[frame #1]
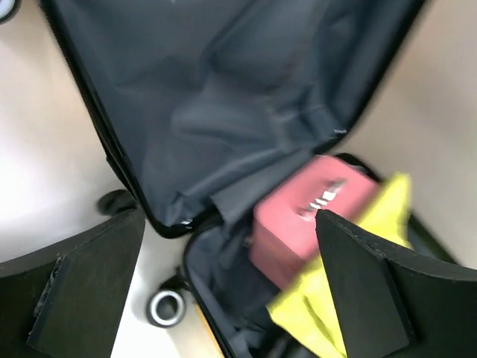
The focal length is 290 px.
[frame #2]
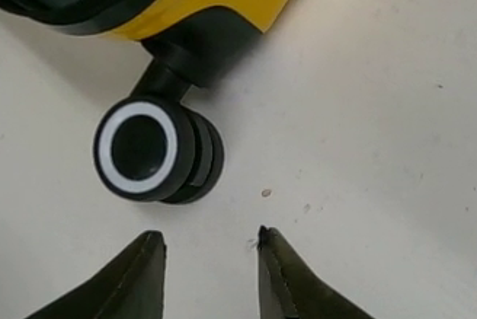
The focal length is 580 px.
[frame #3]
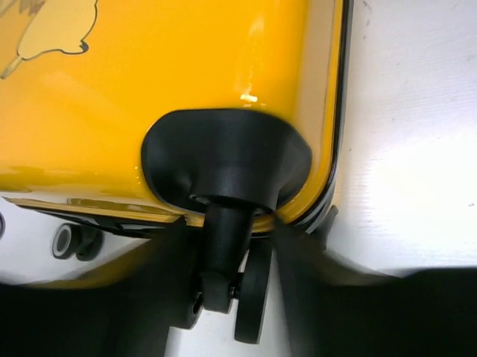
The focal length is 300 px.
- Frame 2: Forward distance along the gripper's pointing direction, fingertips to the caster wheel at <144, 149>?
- 110 millimetres
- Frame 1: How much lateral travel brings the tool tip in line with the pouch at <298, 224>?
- Right 87 millimetres
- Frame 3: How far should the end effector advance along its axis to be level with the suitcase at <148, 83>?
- 71 millimetres
